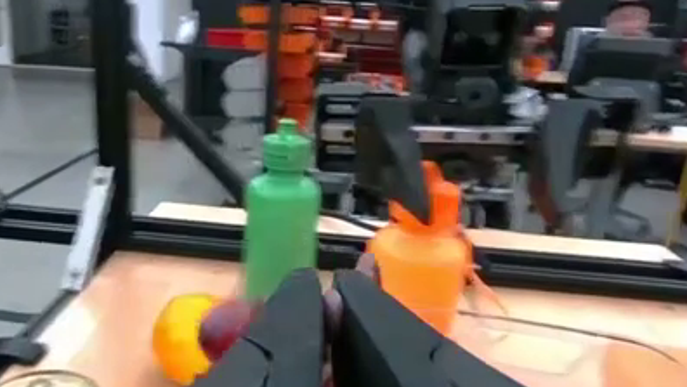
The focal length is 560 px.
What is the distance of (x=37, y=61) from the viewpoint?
4.638m

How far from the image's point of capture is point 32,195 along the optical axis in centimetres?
297.1

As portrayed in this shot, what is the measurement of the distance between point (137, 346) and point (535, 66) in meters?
2.050

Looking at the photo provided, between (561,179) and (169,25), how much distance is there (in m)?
4.689

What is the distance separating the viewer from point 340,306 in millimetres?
88

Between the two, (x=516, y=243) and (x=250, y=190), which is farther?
(x=516, y=243)

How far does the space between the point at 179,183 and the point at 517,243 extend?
9.226ft

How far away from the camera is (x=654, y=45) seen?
7.052ft

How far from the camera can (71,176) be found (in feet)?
10.867

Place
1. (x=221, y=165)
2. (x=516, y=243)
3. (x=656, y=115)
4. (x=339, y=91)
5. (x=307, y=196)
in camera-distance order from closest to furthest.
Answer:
(x=339, y=91), (x=307, y=196), (x=221, y=165), (x=516, y=243), (x=656, y=115)

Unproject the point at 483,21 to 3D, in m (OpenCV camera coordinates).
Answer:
(0.076, -0.095, 0.322)

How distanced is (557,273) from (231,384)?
27.51 inches

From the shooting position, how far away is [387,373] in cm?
6.7

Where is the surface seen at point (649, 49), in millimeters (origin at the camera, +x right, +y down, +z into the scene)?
(1078, -515, 2151)

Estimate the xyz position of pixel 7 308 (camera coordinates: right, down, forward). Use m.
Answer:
(-1.237, 0.424, 1.907)

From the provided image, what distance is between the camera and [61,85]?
187.75 inches

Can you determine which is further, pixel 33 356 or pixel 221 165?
pixel 221 165

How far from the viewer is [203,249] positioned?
0.679 m

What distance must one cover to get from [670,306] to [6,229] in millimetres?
808

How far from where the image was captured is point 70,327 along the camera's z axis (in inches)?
19.90

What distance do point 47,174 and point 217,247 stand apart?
304.9cm

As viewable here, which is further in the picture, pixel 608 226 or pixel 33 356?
pixel 608 226

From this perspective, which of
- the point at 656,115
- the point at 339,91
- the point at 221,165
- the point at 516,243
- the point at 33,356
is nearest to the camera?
the point at 339,91
